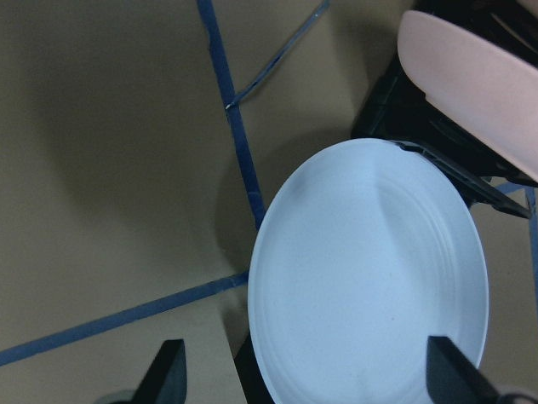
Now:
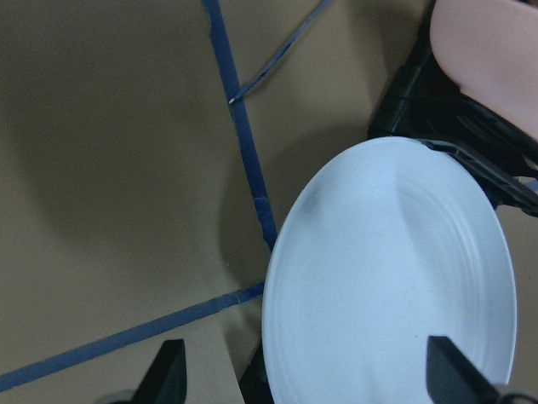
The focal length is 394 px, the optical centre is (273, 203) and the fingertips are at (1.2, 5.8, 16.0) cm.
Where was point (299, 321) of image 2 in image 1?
[285, 300]
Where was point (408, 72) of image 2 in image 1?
[386, 81]
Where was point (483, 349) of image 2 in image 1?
[457, 336]
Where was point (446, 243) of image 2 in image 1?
[423, 236]
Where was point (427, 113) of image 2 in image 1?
[403, 118]
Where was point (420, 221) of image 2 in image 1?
[398, 215]
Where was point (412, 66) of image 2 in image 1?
[390, 77]
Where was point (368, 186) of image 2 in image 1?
[348, 182]
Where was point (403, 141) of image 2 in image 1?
[379, 142]
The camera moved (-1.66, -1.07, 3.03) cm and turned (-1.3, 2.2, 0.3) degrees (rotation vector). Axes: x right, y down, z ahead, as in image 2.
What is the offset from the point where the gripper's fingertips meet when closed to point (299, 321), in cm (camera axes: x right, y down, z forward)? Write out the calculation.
Match in image 1: (285, 300)
Lens distortion: small
Corrected for the turn = (285, 300) rotated by (1.3, -2.2, -0.3) degrees = (270, 291)
Disparity in y = 291 − 321 = -30 px
Pixels from centre = 291 − 203 = 88 px
Depth = (focal length × move down − pixels from centre × move ahead) ÷ disparity = (394 × (-1.07) − 88 × 3.03) ÷ (-30) = (-421.58 − 266.64) ÷ (-30) = -688.22 ÷ (-30) = 22.9 cm
Right of the camera = (x − centre x) × depth ÷ focal length = (299 − 273) × 22.9 ÷ 394 = 1.5 cm
Down from the camera = (y − centre y) × depth ÷ focal length = (321 − 203) × 22.9 ÷ 394 = 6.9 cm
From the fingertips = (right, down, depth) − fingertips = (1.5, 6.9, 22.9) − (1.2, 5.8, 16.0) = (0.3, 1.1, 6.9) cm
Is that point where the fingertips would close? no
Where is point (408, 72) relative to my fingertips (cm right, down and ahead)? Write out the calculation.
Match in image 1: (386, 81)
Lens distortion: small
Corrected for the turn = (386, 81) rotated by (1.3, -2.2, -0.3) degrees = (370, 72)
Disparity in x = 370 − 408 = -38 px
Pixels from centre = 370 − 273 = 97 px
Depth = (focal length × move right − pixels from centre × move ahead) ÷ disparity = (394 × (-1.66) − 97 × 3.03) ÷ (-38) = (-654.04 − 293.91) ÷ (-38) = -947.95 ÷ (-38) = 24.9 cm
Right of the camera = (x − centre x) × depth ÷ focal length = (408 − 273) × 24.9 ÷ 394 = 8.5 cm
Down from the camera = (y − centre y) × depth ÷ focal length = (72 − 203) × 24.9 ÷ 394 = -8.3 cm
From the fingertips = (right, down, depth) − fingertips = (8.5, -8.3, 24.9) − (1.2, 5.8, 16.0) = (7.3, -14.1, 8.9) cm
Is that point where the fingertips would close? no
